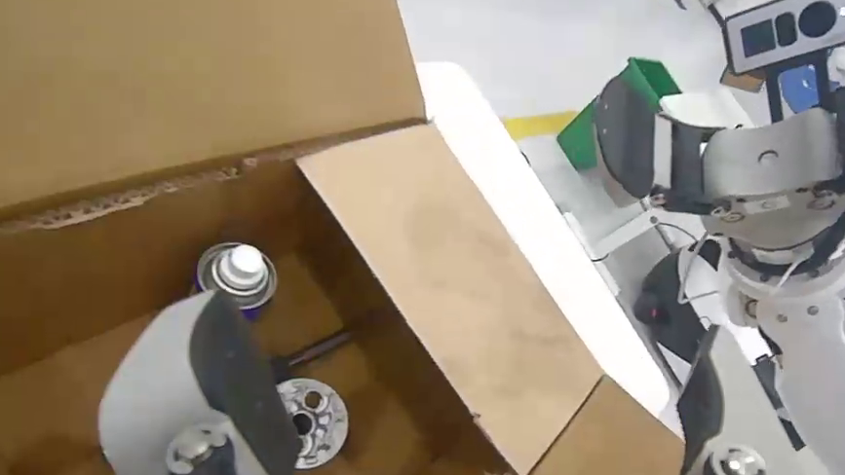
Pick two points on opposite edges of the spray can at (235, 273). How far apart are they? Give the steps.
True span ≈ 4.6 cm
Endpoints: (202, 254), (273, 295)
Span in pixels = √((273 - 202)² + (295 - 254)²) = 82 px
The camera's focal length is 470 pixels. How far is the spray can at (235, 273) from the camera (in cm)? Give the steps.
Distance = focal length × true span / span in pixels = 470 × 4.6 / 82 = 26.4 cm
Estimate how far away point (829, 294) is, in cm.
28.1
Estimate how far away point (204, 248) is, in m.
0.292
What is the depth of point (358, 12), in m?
0.291
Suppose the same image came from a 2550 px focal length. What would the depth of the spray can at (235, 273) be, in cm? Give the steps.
Distance = focal length × true span / span in pixels = 2550 × 4.6 / 82 = 143.0 cm
